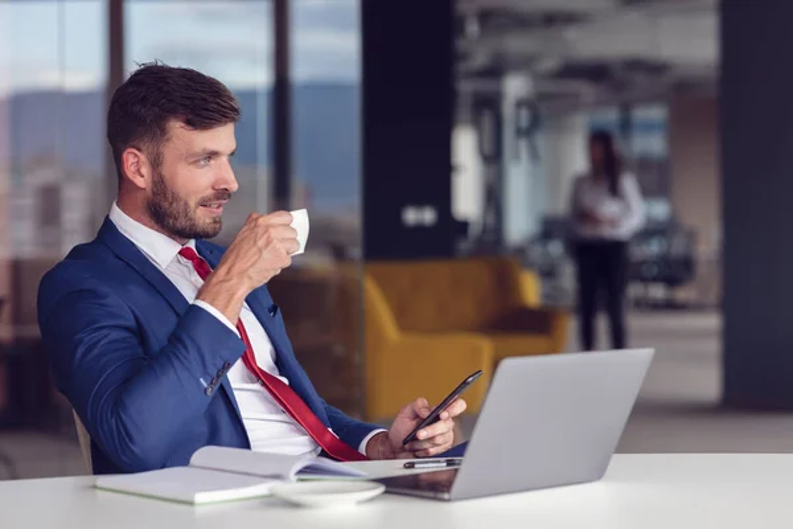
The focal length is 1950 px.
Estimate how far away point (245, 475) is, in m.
2.72
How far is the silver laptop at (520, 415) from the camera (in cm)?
264.7
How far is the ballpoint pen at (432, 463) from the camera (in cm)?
300.7
